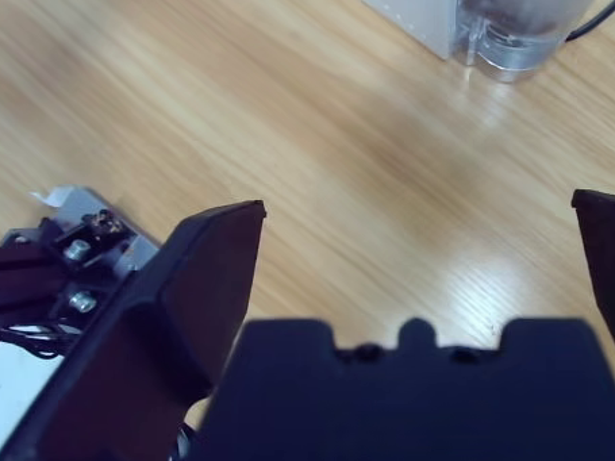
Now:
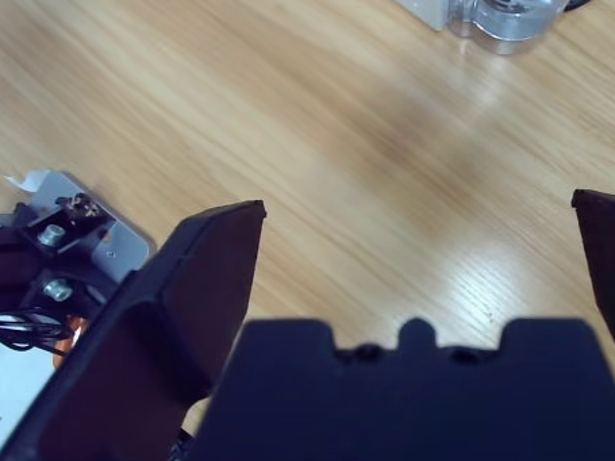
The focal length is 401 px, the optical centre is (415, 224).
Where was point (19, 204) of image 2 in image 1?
[44, 219]
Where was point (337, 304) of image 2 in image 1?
[343, 313]
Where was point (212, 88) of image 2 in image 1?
[230, 111]
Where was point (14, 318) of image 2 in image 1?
[40, 328]
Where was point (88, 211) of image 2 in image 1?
[112, 227]
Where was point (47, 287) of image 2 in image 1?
[73, 299]
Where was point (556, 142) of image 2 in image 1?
[555, 165]
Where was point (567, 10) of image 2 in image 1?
[567, 40]
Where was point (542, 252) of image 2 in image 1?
[542, 268]
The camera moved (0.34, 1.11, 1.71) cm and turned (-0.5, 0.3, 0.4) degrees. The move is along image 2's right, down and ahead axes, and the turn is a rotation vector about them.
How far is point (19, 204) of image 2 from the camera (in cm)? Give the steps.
Match in image 1: (44, 219)
Lens distortion: too large to triangulate
Depth ≈ 31.8 cm
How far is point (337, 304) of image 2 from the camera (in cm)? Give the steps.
Match in image 1: (343, 313)
Lens distortion: small
Corrected for the turn = (343, 313) rotated by (0.5, -0.3, -0.4) degrees = (342, 310)
Disparity in y = 310 − 304 = 6 px, too small to triangulate
Depth ≈ 31.9 cm
